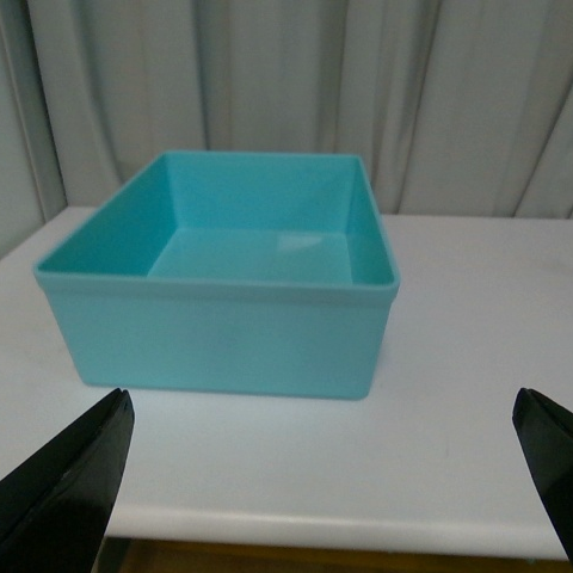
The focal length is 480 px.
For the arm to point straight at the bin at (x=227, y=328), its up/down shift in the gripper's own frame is 12.1 centimeters down.
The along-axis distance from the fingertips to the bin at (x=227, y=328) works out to 20.2 centimeters.
